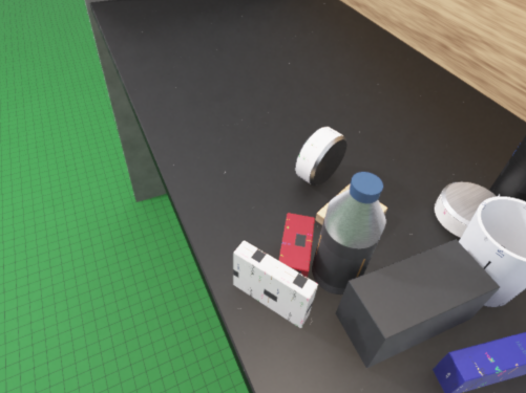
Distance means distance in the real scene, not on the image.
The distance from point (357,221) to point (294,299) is 10 cm.
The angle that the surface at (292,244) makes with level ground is 0 deg.
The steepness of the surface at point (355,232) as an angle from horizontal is 62 deg.
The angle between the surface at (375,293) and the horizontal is 0 deg.
